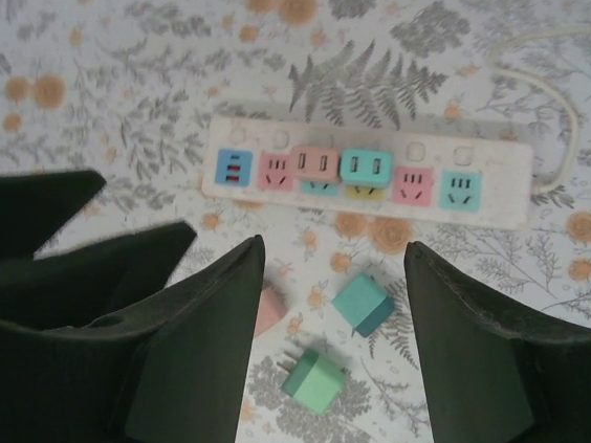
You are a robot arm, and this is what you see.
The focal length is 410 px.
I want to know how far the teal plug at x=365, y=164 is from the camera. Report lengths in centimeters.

33.0 centimeters

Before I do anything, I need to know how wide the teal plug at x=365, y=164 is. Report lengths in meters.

0.040 meters

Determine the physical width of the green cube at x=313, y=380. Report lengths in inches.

1.8 inches

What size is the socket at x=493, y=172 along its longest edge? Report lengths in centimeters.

29.8 centimeters

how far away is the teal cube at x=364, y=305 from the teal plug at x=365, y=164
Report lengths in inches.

5.1 inches

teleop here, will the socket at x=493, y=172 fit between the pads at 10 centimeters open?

yes

